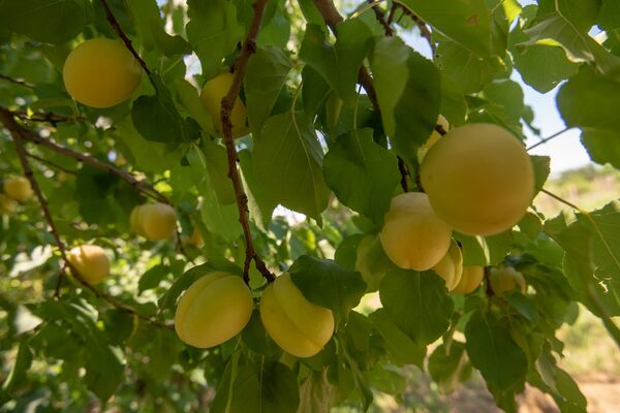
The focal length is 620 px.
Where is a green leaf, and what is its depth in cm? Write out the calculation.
Pixel: (405, 94)
Opposite edges: (394, 37), (416, 162)
Apparent size = sqrt((416 - 394)^2 + (162 - 37)^2) = 127 px
Physical size: about 6.5 cm
Depth = focal length * physical size / apparent size = 620 * 6.5 / 127 = 31.7 cm
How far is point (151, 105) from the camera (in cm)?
40.5
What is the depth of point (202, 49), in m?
0.410
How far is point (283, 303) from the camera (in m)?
0.371
